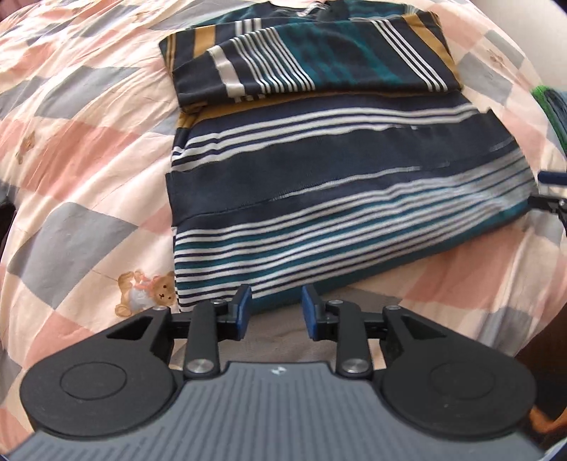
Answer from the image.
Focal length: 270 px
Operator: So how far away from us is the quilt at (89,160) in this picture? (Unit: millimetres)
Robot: 256
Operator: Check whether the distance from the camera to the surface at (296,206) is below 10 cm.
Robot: No.
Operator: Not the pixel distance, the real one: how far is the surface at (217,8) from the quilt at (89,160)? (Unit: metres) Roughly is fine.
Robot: 0.36
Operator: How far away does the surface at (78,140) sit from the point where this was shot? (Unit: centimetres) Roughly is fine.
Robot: 27
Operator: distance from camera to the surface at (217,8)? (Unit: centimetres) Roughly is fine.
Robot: 36
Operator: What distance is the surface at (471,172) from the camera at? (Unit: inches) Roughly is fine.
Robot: 9
